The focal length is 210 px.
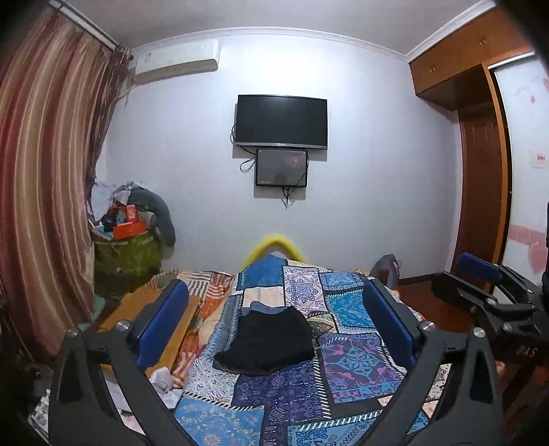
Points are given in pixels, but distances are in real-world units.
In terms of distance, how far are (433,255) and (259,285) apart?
6.962 ft

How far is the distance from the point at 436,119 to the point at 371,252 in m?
1.692

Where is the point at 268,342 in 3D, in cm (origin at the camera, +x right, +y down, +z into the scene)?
(-1.9, 32.4, 49.7)

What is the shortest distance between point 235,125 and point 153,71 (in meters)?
1.042

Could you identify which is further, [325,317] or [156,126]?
[156,126]

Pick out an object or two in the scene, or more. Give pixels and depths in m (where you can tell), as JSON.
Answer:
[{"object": "TV", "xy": [281, 122], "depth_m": 1.515}, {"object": "patchwork bedspread", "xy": [350, 357], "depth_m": 0.424}, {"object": "wooden wardrobe", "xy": [480, 172]}, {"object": "dark pants", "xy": [268, 340], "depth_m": 0.508}]

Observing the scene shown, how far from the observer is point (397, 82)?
1.538 metres

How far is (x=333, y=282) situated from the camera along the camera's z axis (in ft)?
2.954

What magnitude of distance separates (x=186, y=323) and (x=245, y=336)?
27.9 cm

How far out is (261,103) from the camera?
147.9 centimetres

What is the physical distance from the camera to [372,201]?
5.677ft

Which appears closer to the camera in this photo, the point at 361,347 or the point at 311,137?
the point at 361,347

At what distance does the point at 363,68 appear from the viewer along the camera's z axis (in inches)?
59.24

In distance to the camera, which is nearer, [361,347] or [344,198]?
[361,347]

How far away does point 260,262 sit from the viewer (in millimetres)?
1034

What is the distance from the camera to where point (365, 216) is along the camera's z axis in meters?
1.751

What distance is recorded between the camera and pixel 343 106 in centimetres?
157.2

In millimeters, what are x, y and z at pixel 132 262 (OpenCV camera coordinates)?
(-1037, 298, 1242)
